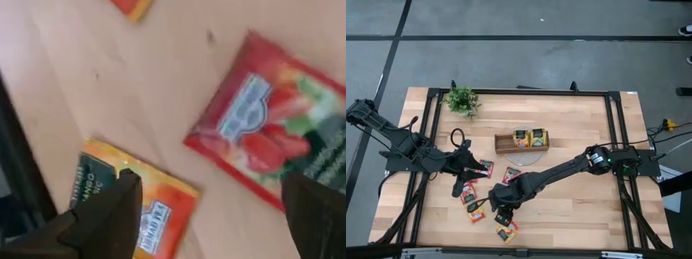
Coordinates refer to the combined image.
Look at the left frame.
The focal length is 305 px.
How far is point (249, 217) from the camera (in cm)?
15.6
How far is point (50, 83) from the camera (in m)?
0.19
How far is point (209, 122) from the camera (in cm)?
15.3
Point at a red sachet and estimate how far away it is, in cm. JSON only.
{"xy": [293, 133], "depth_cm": 13.8}
